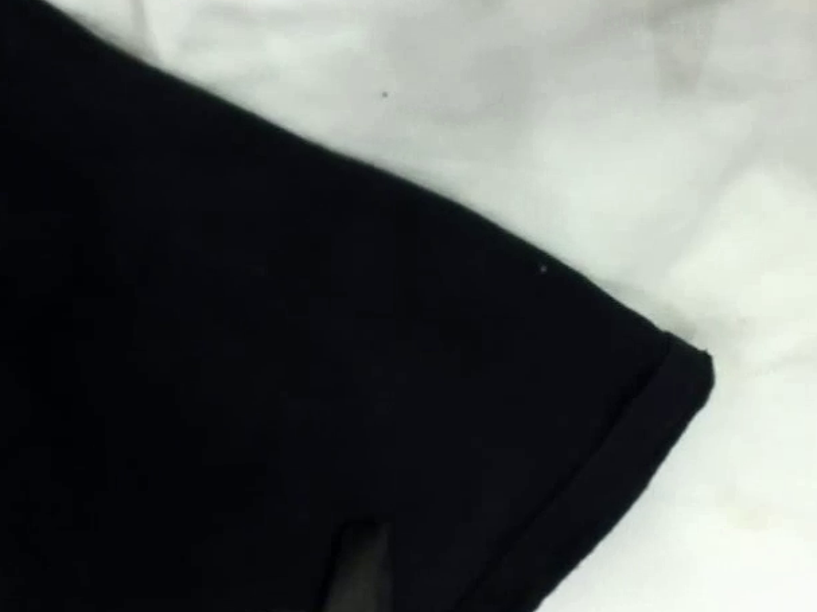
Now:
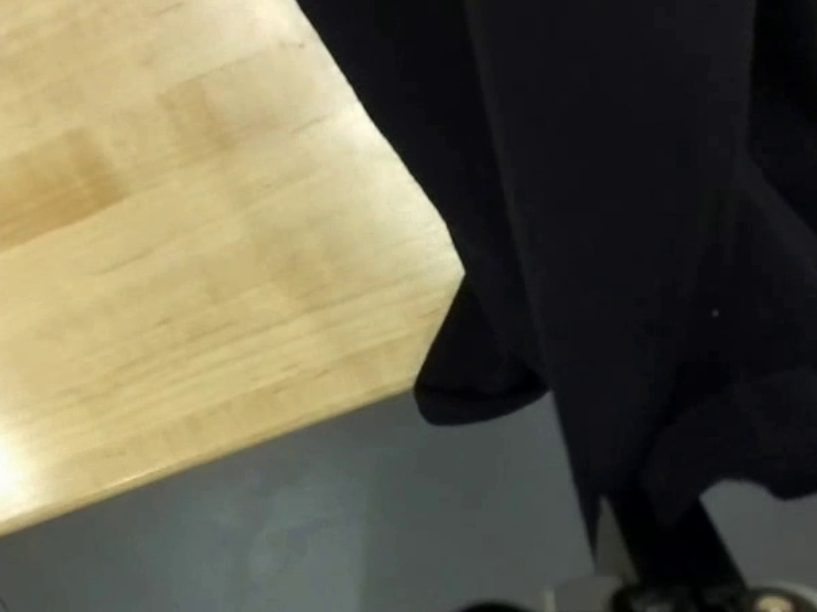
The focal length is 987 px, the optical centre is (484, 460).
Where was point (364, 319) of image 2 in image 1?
out of view
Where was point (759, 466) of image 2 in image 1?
moved
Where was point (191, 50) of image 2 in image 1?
out of view
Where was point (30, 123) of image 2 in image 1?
out of view
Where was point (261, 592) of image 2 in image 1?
out of view
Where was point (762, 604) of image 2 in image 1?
on the gripper
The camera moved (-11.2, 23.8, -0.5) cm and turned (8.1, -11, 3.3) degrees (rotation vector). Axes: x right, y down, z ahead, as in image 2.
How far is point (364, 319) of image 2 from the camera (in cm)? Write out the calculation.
Match in image 1: out of view, so can't triangulate
Depth ≈ 35.7 cm
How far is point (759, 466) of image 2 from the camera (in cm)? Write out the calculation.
Match in image 1: it moved, so can't triangulate
Depth ≈ 17.1 cm
